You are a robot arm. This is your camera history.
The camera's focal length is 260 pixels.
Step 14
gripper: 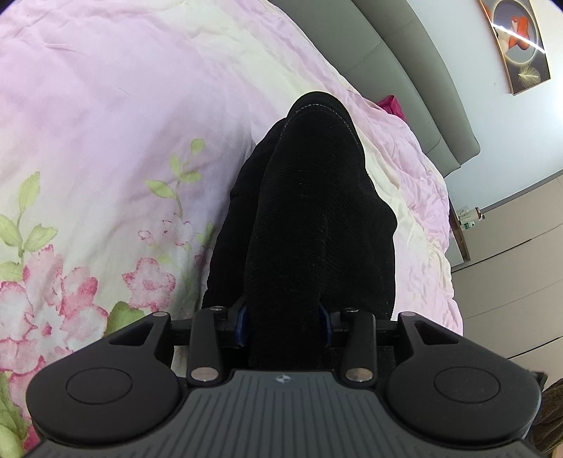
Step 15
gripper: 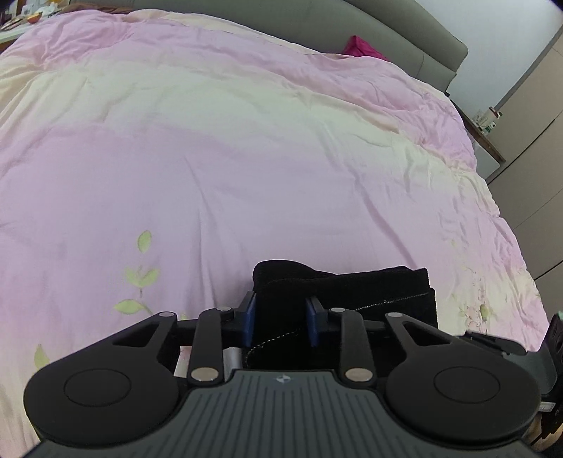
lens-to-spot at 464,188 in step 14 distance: 165.5 centimeters
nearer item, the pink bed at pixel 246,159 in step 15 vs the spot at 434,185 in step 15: the pink bed at pixel 246,159 in step 15
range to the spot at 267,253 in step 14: 11.8 centimeters
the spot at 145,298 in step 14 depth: 14.7 centimeters
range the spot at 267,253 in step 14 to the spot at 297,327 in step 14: 3.6 centimeters
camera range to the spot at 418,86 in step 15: 88.9 centimeters
